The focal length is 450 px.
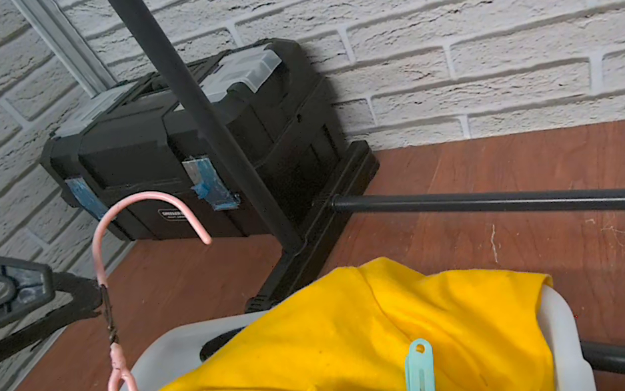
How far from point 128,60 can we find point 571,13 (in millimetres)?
709

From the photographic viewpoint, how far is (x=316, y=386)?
241 mm

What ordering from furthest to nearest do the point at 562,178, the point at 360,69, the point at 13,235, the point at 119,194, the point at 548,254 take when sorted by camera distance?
1. the point at 13,235
2. the point at 119,194
3. the point at 360,69
4. the point at 562,178
5. the point at 548,254

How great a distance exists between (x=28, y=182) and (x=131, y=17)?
0.53 meters

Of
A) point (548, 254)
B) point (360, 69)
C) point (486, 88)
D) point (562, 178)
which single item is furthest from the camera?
point (360, 69)

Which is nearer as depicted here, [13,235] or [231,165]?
[231,165]

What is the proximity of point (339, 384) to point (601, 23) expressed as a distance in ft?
1.49

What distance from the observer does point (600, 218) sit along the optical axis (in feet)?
1.29

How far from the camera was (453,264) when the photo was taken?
1.460ft

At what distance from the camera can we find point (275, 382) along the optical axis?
0.27m

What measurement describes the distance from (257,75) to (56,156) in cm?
34.8

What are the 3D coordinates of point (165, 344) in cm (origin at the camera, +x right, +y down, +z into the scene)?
(-12.0, 12.0, 40.4)

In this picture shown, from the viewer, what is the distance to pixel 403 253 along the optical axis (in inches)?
19.38

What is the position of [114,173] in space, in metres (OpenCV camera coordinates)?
(-0.262, -0.022, 0.699)

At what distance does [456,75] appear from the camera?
1.872ft

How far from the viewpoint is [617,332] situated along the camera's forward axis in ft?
1.01

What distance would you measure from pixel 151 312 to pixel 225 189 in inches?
7.70

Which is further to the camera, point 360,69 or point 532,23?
point 360,69

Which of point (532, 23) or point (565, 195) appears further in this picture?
point (532, 23)

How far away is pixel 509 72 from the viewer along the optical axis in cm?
53.4

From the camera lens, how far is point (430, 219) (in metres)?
0.51

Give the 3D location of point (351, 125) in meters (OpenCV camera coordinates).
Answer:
(0.065, -0.098, 0.712)

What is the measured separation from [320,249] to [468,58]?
28.5 cm
